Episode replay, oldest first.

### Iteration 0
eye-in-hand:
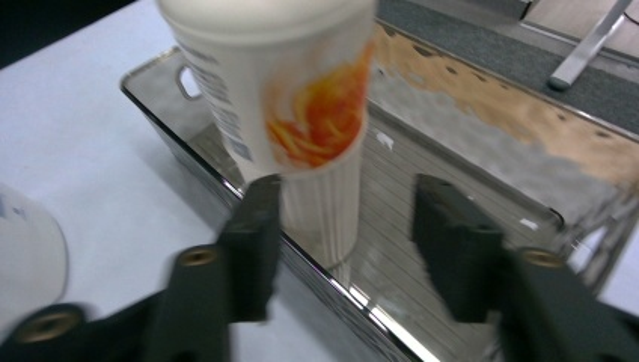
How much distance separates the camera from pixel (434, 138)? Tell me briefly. Around 256mm.
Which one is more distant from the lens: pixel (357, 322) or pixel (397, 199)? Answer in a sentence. Pixel (397, 199) is further.
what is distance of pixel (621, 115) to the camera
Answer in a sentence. I'd estimate 1047mm.
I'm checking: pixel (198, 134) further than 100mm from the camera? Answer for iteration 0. Yes.

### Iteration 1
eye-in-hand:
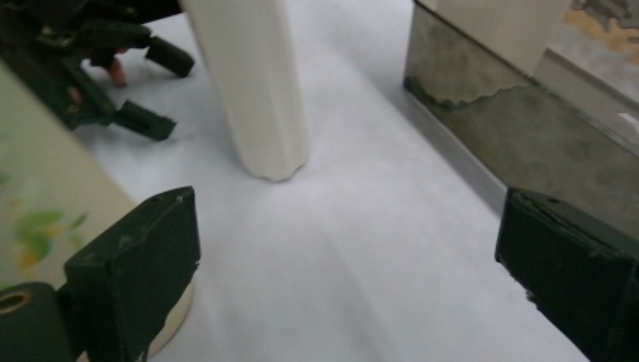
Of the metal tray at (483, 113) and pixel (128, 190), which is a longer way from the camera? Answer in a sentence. It would be pixel (128, 190).
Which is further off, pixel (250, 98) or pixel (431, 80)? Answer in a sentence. Pixel (431, 80) is further.
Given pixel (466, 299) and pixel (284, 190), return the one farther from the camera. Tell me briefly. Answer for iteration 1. Looks like pixel (284, 190).
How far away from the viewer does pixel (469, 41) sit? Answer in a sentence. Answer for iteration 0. It's roughly 1293mm from the lens.
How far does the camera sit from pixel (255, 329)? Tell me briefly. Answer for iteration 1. Looks like 184mm.
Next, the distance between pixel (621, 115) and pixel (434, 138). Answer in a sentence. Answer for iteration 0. I get 1199mm.
